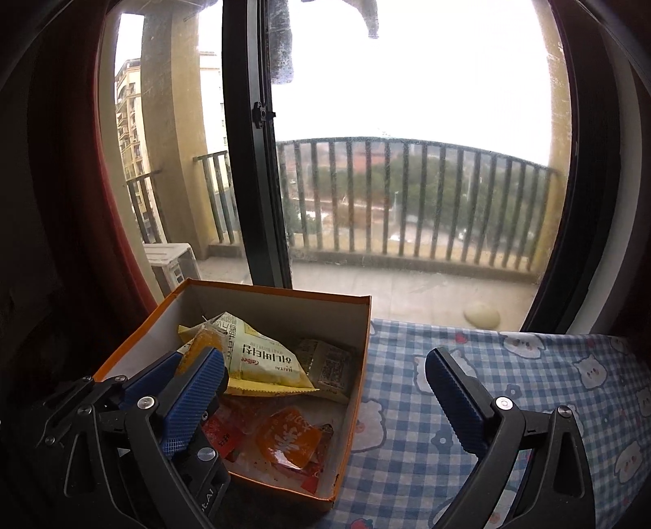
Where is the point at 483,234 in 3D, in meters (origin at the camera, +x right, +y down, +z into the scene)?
(0.373, -0.104, 0.496)

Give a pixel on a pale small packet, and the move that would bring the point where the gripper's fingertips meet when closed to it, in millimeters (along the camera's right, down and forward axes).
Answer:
(330,362), offset (7, 74, 189)

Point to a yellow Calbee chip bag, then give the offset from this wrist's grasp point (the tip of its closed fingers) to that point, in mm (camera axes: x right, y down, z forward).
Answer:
(261, 358), offset (-67, 47, 119)

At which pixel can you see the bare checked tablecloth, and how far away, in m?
(509, 366), 0.306 m

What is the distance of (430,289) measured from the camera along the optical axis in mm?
616

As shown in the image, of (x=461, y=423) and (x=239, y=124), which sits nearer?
(x=461, y=423)

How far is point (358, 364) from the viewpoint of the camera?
32.8 centimetres

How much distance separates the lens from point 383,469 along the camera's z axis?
0.709ft

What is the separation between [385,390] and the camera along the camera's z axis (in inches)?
12.31

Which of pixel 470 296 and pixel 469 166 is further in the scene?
pixel 470 296

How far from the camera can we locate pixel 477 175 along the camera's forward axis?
43.1 cm

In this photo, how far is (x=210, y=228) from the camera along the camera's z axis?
2333 mm

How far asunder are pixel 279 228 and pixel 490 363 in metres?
0.537

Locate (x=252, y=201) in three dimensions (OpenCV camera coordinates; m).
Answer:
(-0.158, -0.172, 0.520)

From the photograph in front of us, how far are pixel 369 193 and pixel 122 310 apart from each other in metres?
0.762

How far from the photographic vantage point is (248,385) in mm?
222

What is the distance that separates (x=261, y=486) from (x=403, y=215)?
1.798ft

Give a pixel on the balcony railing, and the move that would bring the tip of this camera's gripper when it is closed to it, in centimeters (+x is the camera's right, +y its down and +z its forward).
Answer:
(407, 195), offset (18.2, -21.9, 37.8)

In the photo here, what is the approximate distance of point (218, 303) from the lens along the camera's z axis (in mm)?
373

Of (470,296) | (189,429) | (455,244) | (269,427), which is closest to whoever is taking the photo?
(189,429)

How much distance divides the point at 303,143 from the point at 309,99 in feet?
0.343
